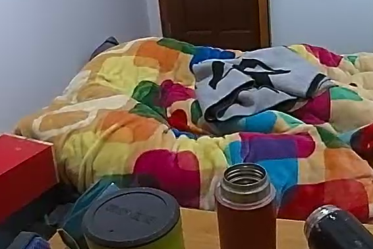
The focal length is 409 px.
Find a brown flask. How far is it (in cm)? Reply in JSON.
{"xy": [246, 224], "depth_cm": 38.9}
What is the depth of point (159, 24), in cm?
316.6
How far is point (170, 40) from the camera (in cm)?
139.0
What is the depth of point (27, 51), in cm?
180.8
